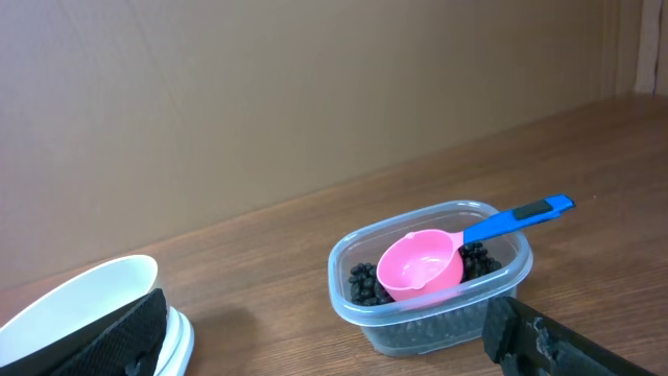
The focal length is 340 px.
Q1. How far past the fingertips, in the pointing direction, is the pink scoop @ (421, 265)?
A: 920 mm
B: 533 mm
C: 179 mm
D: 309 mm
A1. C

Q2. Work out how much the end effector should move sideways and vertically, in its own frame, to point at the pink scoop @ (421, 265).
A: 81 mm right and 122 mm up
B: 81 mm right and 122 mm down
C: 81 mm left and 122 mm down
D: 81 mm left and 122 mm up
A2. B

